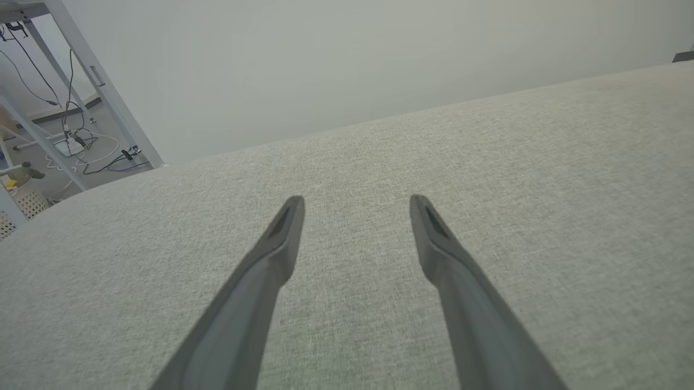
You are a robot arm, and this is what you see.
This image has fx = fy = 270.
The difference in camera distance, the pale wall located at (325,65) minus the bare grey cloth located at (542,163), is 0.29m.
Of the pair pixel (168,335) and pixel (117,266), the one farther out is pixel (117,266).
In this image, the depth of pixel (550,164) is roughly 0.18m.
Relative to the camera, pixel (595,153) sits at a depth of 0.18m.
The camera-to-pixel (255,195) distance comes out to 0.21m.
